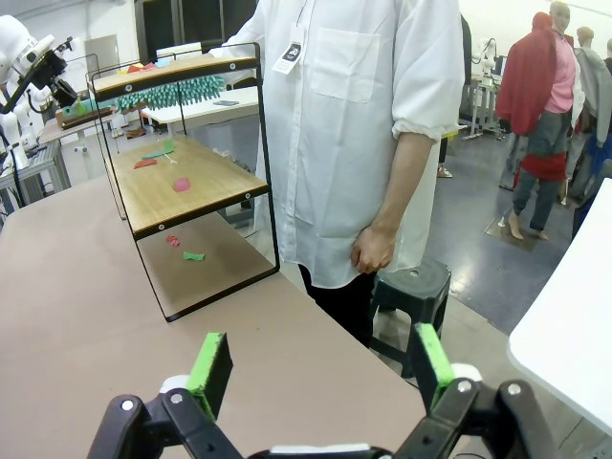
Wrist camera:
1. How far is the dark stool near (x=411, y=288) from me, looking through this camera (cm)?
Roughly 116.0 cm from the viewpoint.
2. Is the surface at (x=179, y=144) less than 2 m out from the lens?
yes
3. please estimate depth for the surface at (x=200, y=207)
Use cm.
Maybe 44.9 cm.
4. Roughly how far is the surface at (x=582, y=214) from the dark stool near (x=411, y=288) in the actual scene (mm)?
I get 1299 mm.
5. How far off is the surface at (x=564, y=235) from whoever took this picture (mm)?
Looks like 2012 mm.
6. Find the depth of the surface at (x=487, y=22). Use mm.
Approximately 3397 mm.
